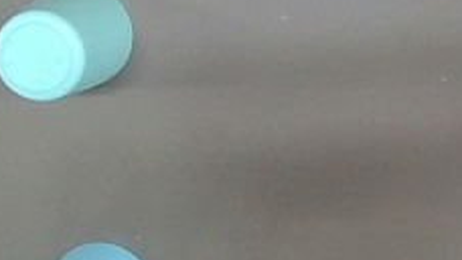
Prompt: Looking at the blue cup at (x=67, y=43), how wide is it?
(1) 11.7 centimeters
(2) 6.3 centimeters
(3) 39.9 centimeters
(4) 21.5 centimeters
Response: (2)

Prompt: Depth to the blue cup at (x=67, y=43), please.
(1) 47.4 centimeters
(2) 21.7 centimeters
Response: (1)

